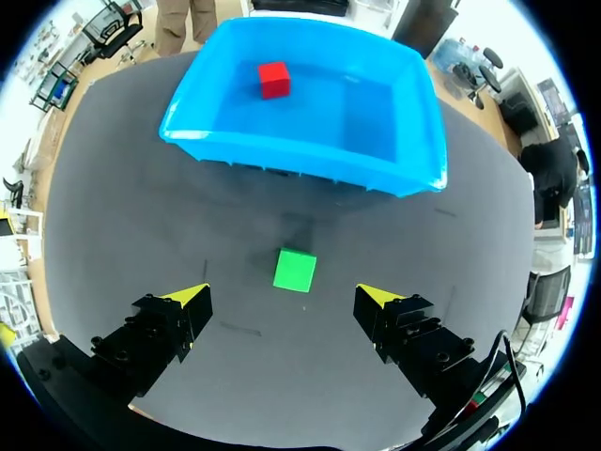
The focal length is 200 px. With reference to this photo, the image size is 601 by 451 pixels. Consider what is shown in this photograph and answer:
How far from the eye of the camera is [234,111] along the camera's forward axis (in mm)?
189

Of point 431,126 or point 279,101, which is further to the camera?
point 279,101

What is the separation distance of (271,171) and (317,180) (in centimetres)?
4.5

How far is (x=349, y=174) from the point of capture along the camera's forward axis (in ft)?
0.51

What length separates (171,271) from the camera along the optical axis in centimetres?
18.1

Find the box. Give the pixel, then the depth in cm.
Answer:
[281,149], 11.9 cm

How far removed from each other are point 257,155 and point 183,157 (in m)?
0.10

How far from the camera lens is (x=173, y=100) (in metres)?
0.12

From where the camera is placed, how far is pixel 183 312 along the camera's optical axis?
6.4 centimetres

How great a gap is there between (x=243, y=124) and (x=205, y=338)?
0.23m

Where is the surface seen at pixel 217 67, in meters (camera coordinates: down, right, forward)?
(-0.157, -0.075, 0.151)

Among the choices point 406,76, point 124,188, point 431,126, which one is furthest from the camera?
point 124,188

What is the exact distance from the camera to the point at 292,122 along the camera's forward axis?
18.9 centimetres

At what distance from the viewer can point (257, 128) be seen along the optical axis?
188 mm

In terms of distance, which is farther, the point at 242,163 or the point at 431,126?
the point at 242,163

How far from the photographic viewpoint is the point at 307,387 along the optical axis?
169mm

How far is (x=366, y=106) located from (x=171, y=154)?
0.23 metres

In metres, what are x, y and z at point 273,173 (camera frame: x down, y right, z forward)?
(-0.044, -0.015, 0.188)

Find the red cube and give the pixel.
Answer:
(273,79)

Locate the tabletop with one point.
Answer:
(122, 216)

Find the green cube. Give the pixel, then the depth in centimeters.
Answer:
[295,271], 15.3 centimeters
